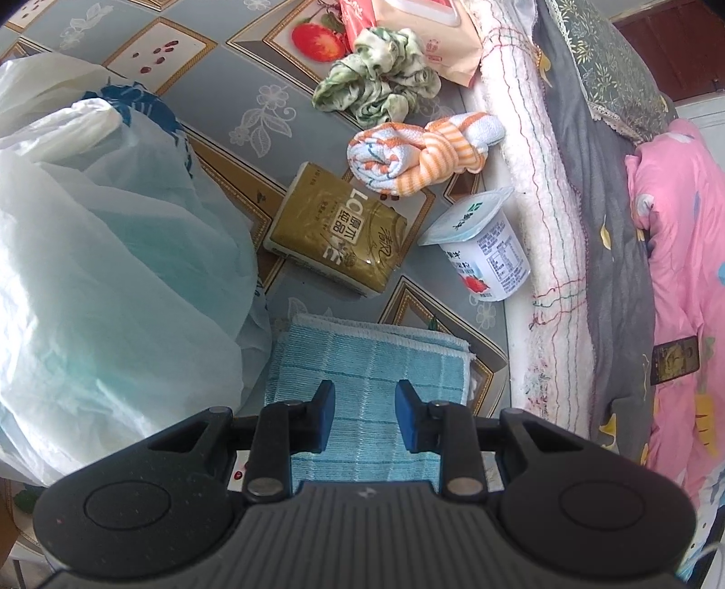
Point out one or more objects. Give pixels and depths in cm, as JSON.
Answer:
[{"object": "gold tissue pack", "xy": [335, 231], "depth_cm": 18.1}, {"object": "big white plastic bag", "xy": [113, 272], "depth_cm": 7.7}, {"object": "yogurt cup", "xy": [480, 245], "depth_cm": 20.2}, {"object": "folded light-blue towel", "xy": [363, 358], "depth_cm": 19.5}, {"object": "rolled orange-striped cloth", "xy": [422, 154], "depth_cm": 19.4}, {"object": "crumpled green-white cloth", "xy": [381, 86], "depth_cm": 18.9}]

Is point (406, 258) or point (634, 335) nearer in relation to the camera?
point (406, 258)

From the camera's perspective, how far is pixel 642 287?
14.93 inches

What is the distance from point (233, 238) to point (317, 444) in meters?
0.109

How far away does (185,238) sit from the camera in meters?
0.111

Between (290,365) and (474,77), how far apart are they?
28.6 cm

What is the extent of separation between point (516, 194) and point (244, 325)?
0.224m

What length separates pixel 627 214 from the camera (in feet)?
1.180

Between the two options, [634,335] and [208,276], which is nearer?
[208,276]

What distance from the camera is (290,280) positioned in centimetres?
20.0

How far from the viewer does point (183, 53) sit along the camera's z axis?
0.158 metres

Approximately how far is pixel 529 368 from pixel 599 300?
0.392ft

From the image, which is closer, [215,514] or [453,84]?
[215,514]

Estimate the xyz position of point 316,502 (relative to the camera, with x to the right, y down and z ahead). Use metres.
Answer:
(-0.009, 0.036, 0.055)

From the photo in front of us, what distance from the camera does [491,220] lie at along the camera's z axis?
199 millimetres

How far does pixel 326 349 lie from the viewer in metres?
0.187

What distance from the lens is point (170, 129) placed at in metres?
0.124

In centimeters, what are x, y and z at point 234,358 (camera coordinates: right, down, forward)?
(-5.2, 1.9, 12.5)
